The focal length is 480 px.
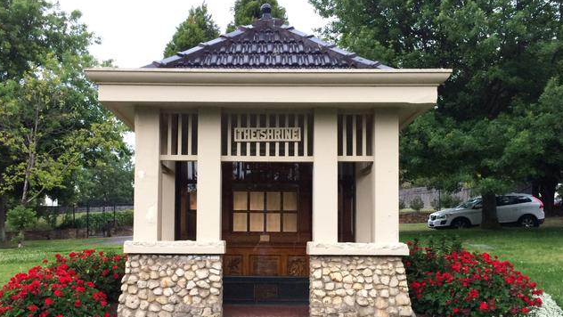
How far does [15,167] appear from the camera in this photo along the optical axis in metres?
17.0

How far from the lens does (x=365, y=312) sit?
581 cm

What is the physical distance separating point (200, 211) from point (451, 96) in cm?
1122

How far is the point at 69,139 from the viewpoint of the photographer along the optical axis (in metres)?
17.1

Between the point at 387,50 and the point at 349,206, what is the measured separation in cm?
770

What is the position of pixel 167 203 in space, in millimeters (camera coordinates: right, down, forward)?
(-1598, 632, 6737)

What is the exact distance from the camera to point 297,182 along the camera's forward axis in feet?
25.2

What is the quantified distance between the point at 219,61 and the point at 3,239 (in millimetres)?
17235

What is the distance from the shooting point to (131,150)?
2310cm

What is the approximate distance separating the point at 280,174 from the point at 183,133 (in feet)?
5.49

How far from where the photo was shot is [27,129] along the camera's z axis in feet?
54.3

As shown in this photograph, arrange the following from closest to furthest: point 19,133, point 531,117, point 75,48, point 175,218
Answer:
point 175,218 < point 531,117 < point 19,133 < point 75,48

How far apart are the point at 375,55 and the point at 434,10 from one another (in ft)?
7.49

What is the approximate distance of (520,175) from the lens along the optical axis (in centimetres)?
1320

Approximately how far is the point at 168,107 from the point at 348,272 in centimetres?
304

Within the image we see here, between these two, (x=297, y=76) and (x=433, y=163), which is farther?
(x=433, y=163)

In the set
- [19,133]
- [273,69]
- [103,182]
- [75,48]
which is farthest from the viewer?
[103,182]

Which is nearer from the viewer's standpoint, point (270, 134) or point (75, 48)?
point (270, 134)

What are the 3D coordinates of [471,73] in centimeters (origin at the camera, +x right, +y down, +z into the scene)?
(575, -257, 1455)

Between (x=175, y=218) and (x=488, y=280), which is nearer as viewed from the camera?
(x=488, y=280)

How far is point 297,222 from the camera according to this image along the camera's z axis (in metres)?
7.61

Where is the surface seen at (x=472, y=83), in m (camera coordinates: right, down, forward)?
(5.49, -2.16, 13.82)

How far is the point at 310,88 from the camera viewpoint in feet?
18.9
